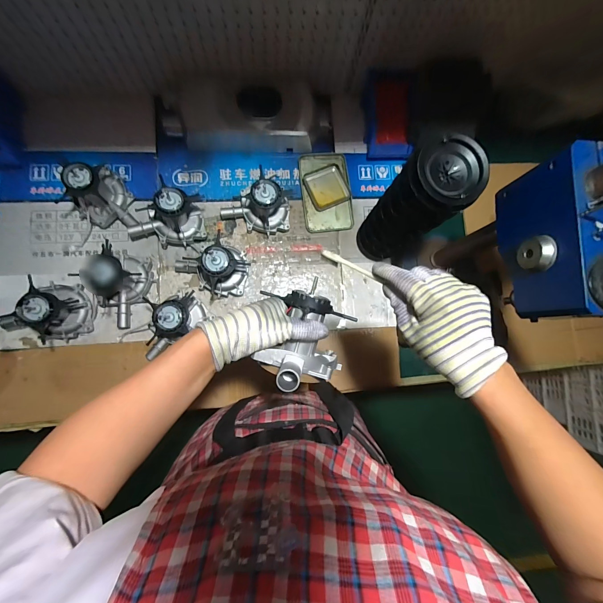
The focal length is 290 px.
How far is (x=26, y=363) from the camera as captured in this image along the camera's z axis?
1.949 feet

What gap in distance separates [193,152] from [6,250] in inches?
18.11

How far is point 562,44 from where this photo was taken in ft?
2.248

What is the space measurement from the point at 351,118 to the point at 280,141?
22.0 centimetres

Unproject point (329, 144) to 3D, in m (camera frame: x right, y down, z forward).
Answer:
(0.070, -0.391, 0.714)

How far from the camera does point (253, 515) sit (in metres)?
0.174

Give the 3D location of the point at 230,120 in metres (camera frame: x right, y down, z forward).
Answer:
(-0.163, -0.416, 0.659)

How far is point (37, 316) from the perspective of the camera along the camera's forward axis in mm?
531

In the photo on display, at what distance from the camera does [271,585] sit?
0.144m

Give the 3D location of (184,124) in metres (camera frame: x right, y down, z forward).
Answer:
(-0.261, -0.396, 0.642)

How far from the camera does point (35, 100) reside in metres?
0.630

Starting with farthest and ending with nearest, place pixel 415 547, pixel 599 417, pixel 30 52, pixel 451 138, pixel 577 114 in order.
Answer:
pixel 599 417, pixel 577 114, pixel 30 52, pixel 451 138, pixel 415 547

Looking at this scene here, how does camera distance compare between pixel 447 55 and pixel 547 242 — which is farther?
pixel 447 55

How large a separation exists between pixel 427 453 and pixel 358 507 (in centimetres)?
139.0

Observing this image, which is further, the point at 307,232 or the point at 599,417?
the point at 599,417

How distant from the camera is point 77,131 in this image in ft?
2.219

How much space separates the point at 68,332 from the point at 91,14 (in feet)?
1.959

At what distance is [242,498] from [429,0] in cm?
84.3

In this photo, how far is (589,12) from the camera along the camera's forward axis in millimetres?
625

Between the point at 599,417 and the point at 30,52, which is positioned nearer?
the point at 30,52

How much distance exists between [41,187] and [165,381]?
2.182 ft

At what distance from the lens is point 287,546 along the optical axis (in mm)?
159

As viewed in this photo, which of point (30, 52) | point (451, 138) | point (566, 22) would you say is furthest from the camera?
point (566, 22)
